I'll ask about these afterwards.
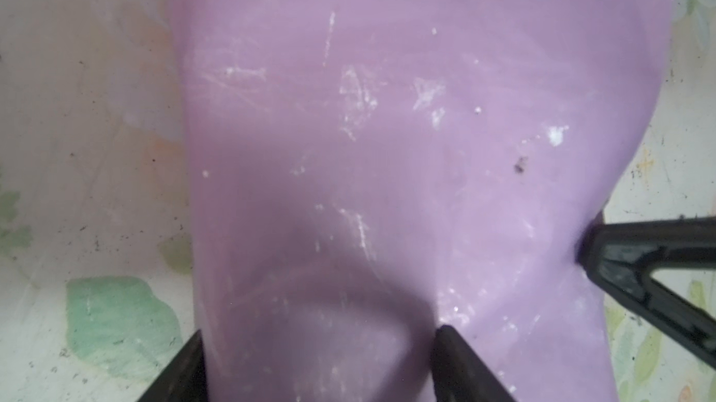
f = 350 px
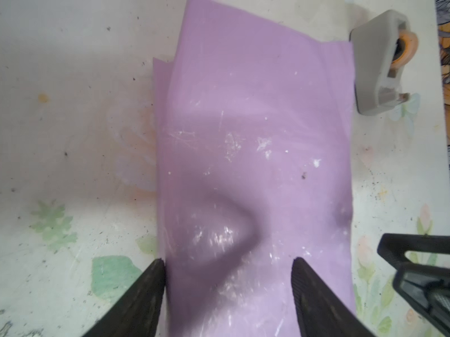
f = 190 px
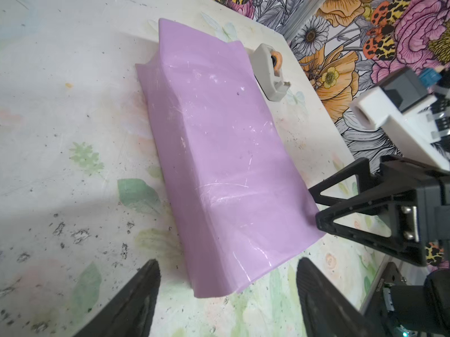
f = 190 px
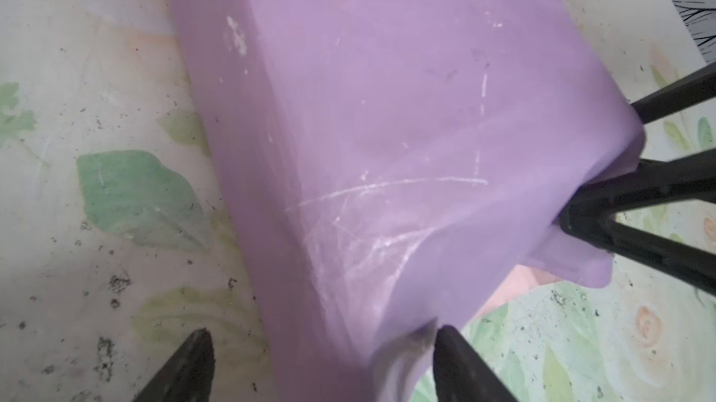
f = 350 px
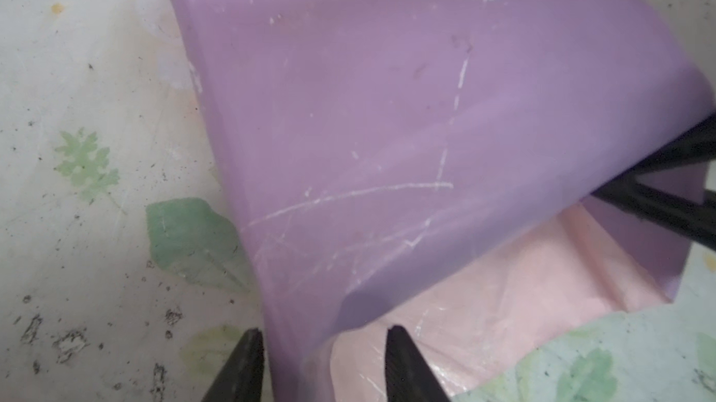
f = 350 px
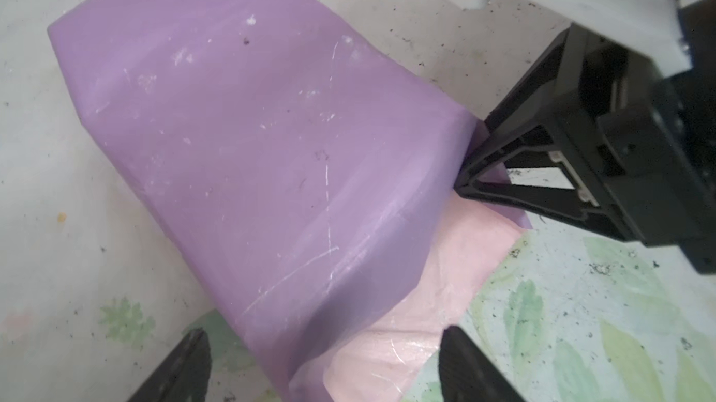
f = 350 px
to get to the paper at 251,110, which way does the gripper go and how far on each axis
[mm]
35 mm left, then 27 mm up, then 103 mm forward

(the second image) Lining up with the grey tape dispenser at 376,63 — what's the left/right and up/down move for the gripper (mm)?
200 mm right, then 84 mm up

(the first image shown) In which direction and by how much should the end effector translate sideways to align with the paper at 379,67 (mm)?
12 mm right

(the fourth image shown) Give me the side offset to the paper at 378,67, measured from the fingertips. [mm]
15 mm right

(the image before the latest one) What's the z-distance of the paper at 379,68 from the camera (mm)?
95 mm

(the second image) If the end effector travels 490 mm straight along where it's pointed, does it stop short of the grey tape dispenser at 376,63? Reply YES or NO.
NO

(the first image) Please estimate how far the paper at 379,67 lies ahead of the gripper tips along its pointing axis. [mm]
12 mm

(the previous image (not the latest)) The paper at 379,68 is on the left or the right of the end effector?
Right

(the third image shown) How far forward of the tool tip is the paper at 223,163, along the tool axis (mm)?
95 mm

